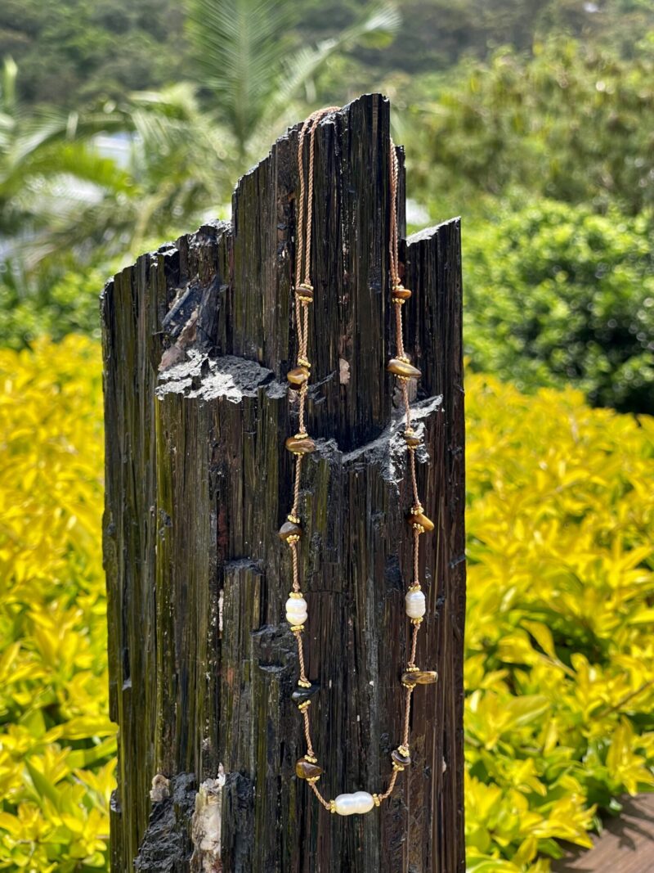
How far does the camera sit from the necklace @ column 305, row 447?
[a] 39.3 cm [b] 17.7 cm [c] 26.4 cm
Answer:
a
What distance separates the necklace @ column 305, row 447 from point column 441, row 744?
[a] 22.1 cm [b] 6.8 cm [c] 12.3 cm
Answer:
c
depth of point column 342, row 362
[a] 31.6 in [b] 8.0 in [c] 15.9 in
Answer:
c
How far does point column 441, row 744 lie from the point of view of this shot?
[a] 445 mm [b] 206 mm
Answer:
a
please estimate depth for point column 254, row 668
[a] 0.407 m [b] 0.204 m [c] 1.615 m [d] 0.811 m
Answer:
a
